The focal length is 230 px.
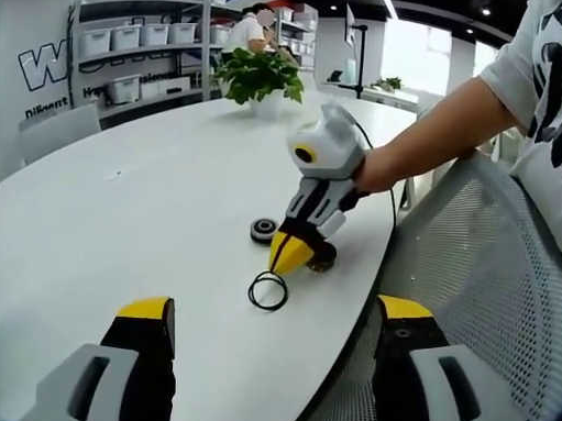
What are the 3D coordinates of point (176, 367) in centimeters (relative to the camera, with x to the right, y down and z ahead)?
(-10.3, 15.8, 17.5)

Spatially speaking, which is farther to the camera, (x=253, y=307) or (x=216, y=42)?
(x=216, y=42)

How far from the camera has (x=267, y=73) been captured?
0.783 m

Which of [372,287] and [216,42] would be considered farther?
[216,42]

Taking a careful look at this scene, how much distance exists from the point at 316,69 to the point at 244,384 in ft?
19.233

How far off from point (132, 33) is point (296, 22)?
3.106 m

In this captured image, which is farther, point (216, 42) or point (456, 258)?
point (216, 42)

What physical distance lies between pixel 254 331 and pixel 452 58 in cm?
585.8

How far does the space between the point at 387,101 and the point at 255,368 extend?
11.812 ft

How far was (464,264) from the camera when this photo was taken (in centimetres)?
18.6

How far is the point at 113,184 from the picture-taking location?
44.3 centimetres

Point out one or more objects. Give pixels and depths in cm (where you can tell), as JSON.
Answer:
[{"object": "wheel", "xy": [263, 230], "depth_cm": 32.2}, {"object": "rings", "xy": [267, 291]}, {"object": "potted plant", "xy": [256, 76], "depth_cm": 79.6}]

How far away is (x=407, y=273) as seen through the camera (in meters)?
0.282

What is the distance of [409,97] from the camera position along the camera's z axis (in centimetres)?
313.5

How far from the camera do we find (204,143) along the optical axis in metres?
0.657

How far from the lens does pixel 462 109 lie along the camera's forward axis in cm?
21.7

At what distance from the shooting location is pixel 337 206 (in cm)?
24.5

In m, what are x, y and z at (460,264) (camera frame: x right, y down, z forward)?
(0.193, 0.063, 0.194)
